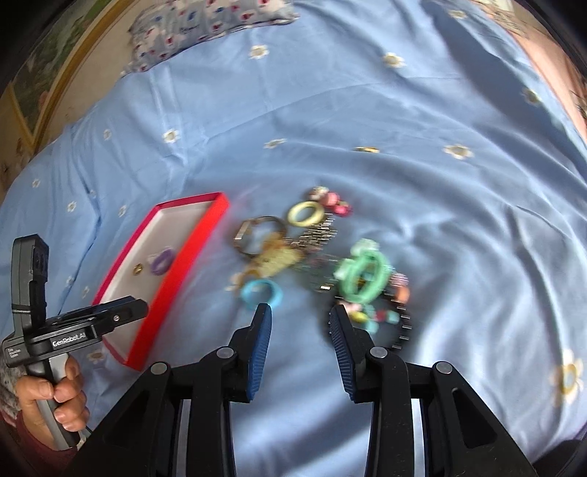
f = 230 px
Depth reading at the spot at (429, 332)? Report lengths in cm.
=> 12.7 cm.
what is distance between the spot at (161, 412) and the spot at (429, 332)
Report lengths in cm.
=> 15.2 cm.
Find out if the spot at (193, 318) is farther than 53 cm from the camera
(yes/no)
=> No.
Which object lies further away from the lens, the spot at (240, 65) or the spot at (161, 412)?
=> The spot at (240, 65).
Who is nearer to the camera, the spot at (119, 299) or the spot at (445, 326)?
=> The spot at (445, 326).
Is it more than 20 cm from the camera to the spot at (310, 71)? (yes/no)
=> Yes.
